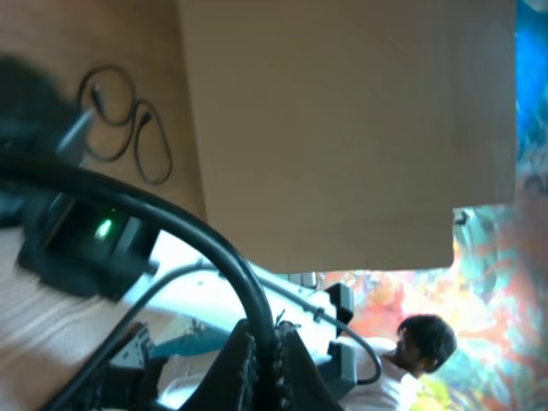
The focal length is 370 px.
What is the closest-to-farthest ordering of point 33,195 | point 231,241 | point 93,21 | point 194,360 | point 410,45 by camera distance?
point 33,195
point 194,360
point 93,21
point 410,45
point 231,241

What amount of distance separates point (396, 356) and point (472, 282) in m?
1.041

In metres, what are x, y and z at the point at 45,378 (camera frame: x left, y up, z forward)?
(0.312, -0.236, 0.494)

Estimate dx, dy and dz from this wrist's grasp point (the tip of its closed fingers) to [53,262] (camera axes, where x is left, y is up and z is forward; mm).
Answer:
(139, -2, 138)

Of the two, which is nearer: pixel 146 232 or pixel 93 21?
pixel 146 232

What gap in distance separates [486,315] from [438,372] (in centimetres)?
51.0

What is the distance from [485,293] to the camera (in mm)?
2316

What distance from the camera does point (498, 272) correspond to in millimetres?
2273

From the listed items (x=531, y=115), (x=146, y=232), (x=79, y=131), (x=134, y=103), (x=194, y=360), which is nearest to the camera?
(x=79, y=131)

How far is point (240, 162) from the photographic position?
995 mm

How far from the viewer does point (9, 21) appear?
0.473 meters

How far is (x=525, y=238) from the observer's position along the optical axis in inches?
86.45

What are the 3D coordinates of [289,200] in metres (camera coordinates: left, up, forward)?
(-0.040, 0.013, 0.986)

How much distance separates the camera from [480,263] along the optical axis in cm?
228.4

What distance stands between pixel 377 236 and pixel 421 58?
1.434 ft

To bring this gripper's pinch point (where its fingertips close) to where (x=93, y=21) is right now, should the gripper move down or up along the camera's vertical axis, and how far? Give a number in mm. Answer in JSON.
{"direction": "up", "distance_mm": 352}

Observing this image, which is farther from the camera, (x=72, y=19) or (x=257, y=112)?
(x=257, y=112)

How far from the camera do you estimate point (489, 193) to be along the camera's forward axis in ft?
2.886

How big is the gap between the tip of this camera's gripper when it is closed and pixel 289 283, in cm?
24.5

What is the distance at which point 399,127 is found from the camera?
89.0 centimetres

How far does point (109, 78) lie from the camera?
0.664 meters

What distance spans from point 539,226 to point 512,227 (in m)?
0.143

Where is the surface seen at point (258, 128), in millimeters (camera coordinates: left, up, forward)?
(41, 200, 966)

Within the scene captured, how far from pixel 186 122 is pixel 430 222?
0.668m

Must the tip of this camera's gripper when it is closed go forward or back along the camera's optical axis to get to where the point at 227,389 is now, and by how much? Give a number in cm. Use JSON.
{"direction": "back", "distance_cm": 3.5}

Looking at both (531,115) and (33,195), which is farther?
(531,115)

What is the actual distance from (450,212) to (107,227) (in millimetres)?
853
